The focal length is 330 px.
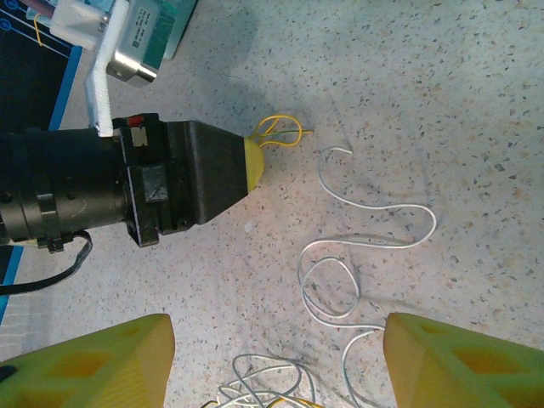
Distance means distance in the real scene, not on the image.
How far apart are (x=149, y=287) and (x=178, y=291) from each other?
4.4 cm

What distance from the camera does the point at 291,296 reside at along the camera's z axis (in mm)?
224

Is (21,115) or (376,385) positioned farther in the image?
(21,115)

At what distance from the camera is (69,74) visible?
574mm

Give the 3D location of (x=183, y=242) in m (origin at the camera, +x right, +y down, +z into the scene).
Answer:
(-0.081, 0.032, 0.301)

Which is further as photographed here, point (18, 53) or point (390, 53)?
point (18, 53)

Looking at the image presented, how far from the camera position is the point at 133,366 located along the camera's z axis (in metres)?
0.070

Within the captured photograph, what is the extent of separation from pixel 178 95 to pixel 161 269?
7.19 inches

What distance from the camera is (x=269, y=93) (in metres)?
0.274

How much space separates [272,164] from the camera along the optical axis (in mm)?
257

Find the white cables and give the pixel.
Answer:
(374, 246)

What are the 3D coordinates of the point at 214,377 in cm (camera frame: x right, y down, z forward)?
(-4.4, 12.8, 24.8)

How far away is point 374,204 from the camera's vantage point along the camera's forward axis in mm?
203

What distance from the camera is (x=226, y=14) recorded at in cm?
33.2

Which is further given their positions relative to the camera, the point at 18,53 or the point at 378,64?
the point at 18,53

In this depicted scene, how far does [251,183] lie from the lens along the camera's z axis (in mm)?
209

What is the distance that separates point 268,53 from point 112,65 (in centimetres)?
14.7

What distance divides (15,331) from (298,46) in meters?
0.550
